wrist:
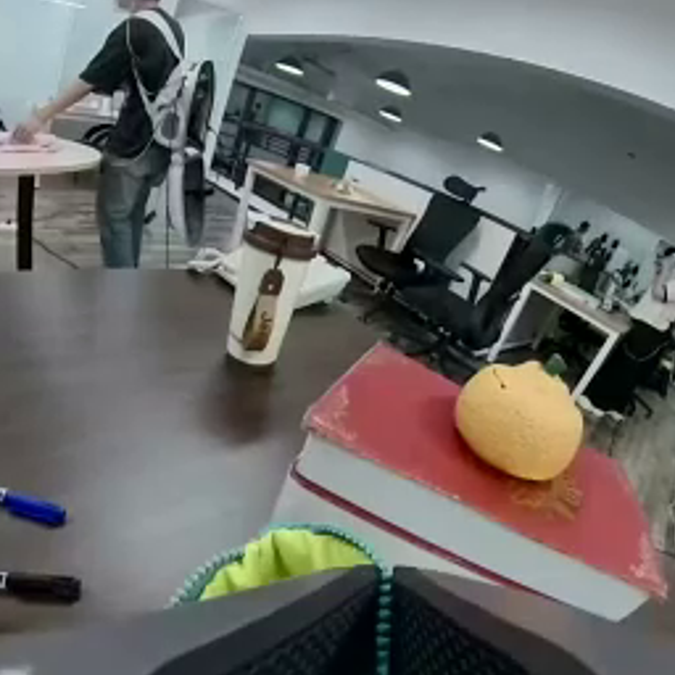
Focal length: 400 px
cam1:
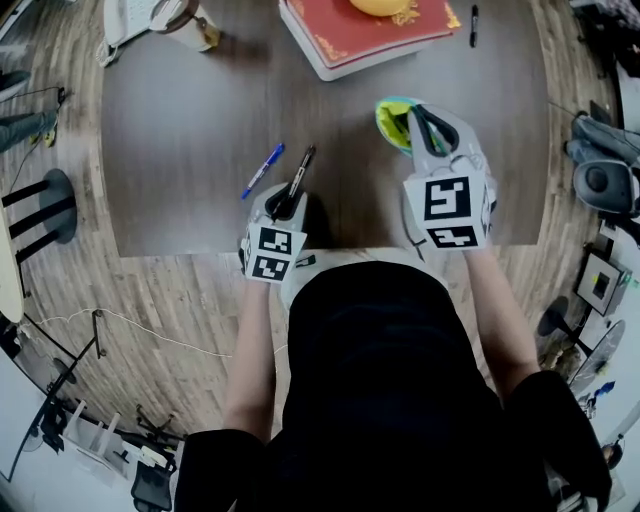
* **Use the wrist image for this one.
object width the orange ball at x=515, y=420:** 97 millimetres.
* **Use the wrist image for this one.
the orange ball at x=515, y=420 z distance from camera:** 267 millimetres.
